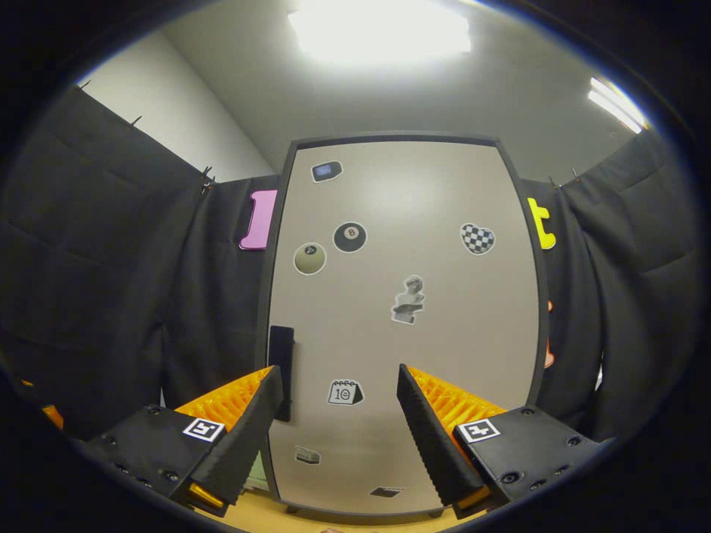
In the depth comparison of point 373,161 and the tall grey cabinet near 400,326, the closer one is the tall grey cabinet near 400,326.
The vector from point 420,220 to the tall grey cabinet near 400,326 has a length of 15.3 centimetres.
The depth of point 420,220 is 29.9 centimetres.
